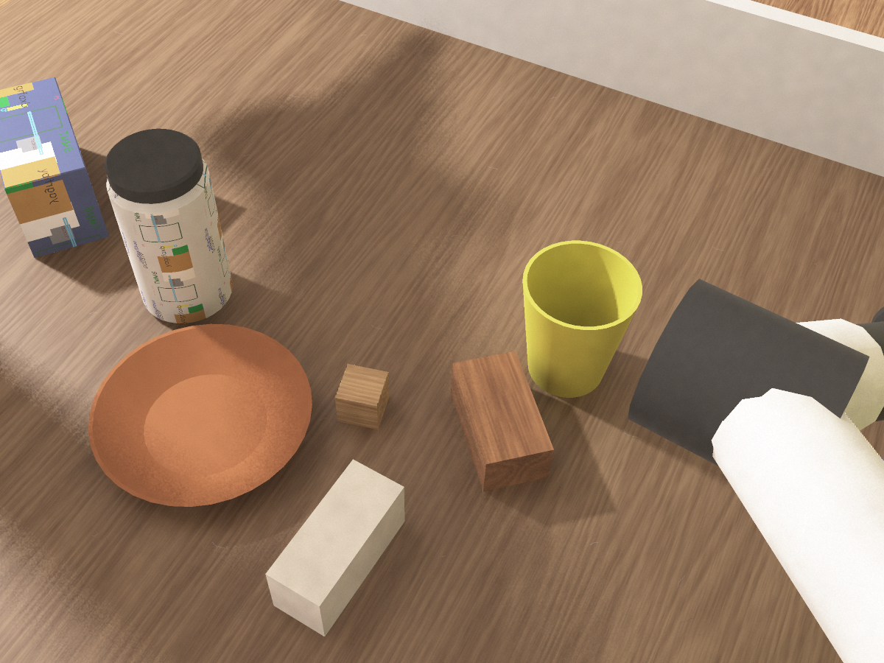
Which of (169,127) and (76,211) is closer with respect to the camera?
(76,211)

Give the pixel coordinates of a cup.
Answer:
(580,300)

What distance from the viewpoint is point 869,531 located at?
0.39 m

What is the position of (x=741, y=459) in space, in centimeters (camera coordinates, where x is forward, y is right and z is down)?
(44.2, 13.4, 5.7)

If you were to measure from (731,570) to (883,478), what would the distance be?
287mm

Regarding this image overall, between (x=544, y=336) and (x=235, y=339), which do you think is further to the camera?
(x=235, y=339)

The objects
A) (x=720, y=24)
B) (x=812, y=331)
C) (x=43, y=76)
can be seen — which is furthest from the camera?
(x=43, y=76)

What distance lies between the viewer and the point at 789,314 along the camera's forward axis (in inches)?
32.37

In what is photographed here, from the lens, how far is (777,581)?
0.67 m

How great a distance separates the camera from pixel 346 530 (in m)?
0.64

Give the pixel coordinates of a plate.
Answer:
[200, 415]

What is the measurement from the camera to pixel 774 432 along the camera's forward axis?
432 mm

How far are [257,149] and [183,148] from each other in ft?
0.74

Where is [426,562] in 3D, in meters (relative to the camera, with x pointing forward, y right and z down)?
(0.675, -0.010, 0.158)

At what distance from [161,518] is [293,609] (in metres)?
0.12

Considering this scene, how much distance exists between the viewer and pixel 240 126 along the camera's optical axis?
3.137 ft

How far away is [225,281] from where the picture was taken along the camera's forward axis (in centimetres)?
79.4

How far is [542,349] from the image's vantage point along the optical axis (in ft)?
2.37

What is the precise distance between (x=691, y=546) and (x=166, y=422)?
15.35 inches
